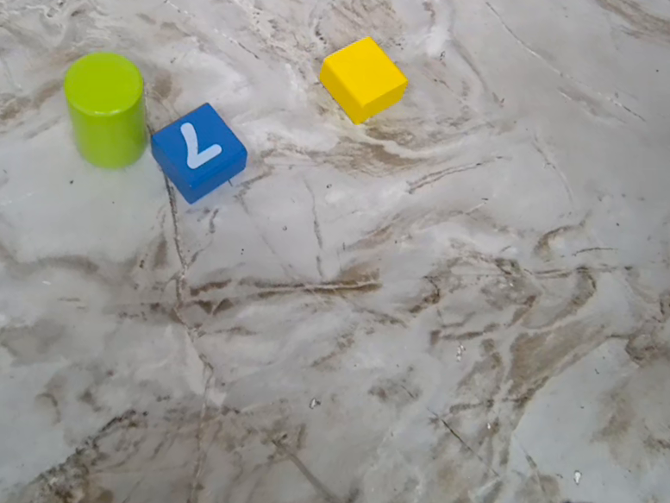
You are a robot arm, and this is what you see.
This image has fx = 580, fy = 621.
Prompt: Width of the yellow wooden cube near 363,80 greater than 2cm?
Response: yes

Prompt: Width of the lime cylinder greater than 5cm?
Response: no

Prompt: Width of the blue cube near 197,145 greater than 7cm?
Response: no

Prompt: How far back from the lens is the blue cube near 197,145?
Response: 24.5cm

